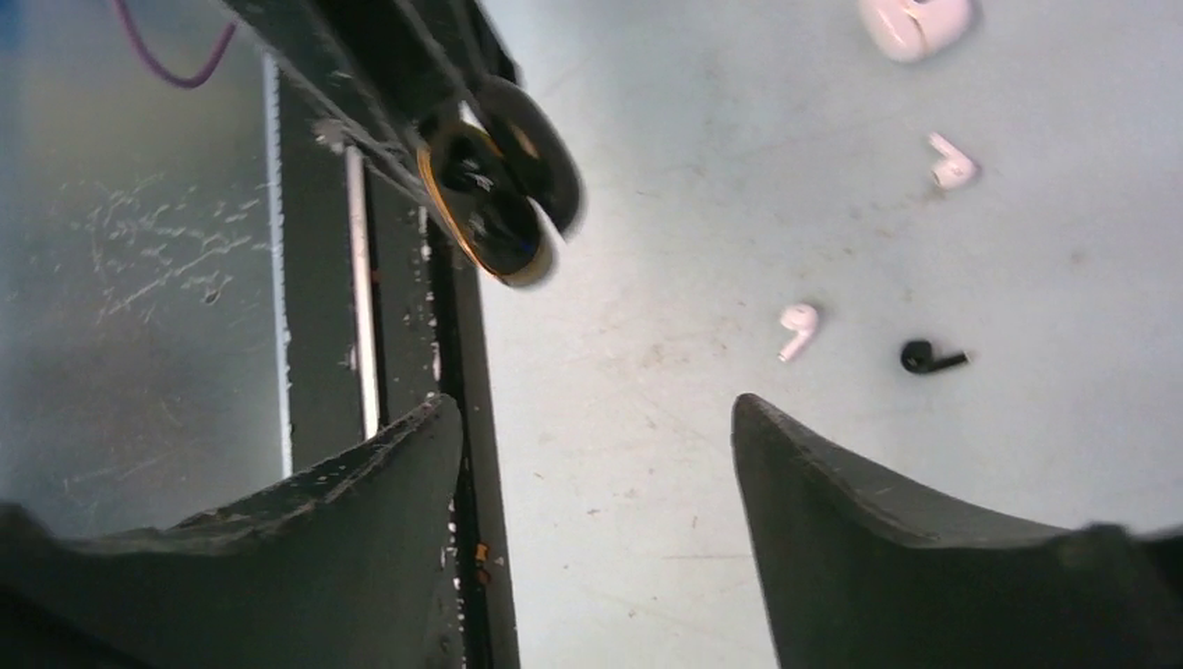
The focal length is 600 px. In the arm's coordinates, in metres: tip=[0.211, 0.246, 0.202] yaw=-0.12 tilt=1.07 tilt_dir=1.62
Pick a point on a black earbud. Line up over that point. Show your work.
Black earbud: pixel (918, 358)
Going straight down, the gripper lands at: (700, 420)
Gap right in the image ≈ 0.110 m
Gap up in the image ≈ 0.028 m
Image right, in the arm's axes = (cos(yaw), sin(yaw)) = (cos(-0.12), sin(-0.12)) = (0.993, -0.120)
Image up, in the arm's axes = (-sin(yaw), cos(yaw)) = (0.120, 0.993)
Move = gap right × image right + gap up × image up = 0.110 × (0.993, -0.120) + 0.028 × (0.120, 0.993) = (0.113, 0.015) m
Target = tip + move = (0.211, 0.246) + (0.113, 0.015) = (0.324, 0.261) m
Distance to move = √(0.113² + 0.015²) = 0.114 m
Lined up before the move (within 0.02 m)? 0.114 ≥ 0.02, so no
